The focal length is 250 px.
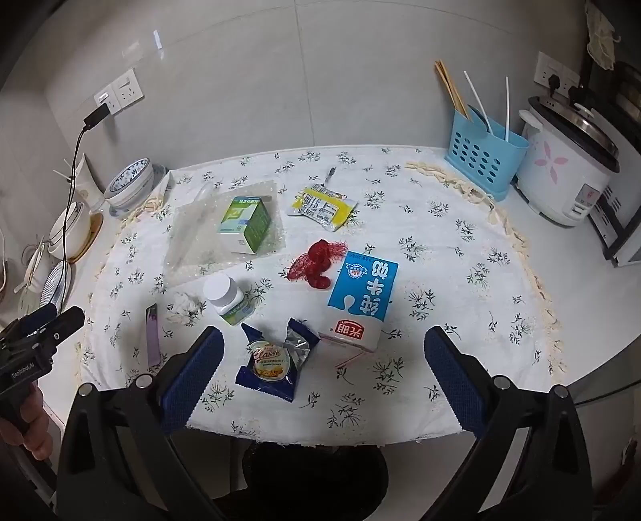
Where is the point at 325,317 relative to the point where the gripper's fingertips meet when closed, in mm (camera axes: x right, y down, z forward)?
(-2, 24, 132)

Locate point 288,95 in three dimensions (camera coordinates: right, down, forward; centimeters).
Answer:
(-7.6, -33.7, 41.5)

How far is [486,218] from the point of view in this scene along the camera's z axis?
37.0cm

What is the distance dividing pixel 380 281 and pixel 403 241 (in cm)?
11.0

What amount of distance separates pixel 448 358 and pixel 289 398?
0.710ft

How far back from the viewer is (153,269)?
0.369 meters

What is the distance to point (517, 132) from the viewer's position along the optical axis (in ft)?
1.310

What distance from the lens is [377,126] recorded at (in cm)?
47.0

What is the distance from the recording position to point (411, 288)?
31.5 centimetres

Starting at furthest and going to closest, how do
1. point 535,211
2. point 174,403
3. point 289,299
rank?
point 535,211 > point 289,299 > point 174,403

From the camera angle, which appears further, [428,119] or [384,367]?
[428,119]

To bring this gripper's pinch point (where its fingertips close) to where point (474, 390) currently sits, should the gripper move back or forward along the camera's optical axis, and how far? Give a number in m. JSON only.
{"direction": "back", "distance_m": 0.067}

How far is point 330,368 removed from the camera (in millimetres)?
268

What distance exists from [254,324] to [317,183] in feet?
0.908

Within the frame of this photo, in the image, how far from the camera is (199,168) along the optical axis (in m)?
0.527

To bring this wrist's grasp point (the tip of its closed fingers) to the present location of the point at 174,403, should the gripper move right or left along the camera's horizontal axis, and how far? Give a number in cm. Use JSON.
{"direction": "left", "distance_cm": 4.9}

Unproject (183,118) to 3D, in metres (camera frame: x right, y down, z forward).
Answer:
(-0.331, -0.331, 0.431)

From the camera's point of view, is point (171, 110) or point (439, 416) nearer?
point (439, 416)

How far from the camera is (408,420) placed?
0.733 ft

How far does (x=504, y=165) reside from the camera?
1.092ft

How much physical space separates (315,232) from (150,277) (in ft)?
1.010

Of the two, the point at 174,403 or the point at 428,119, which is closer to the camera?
the point at 174,403

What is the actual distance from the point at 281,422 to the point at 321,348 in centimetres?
10.2

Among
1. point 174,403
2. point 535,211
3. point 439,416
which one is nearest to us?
point 174,403

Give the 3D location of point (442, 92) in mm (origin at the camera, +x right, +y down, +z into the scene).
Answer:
(241, -350, 383)

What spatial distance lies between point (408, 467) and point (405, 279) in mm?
822

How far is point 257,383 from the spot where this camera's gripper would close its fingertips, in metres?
0.165
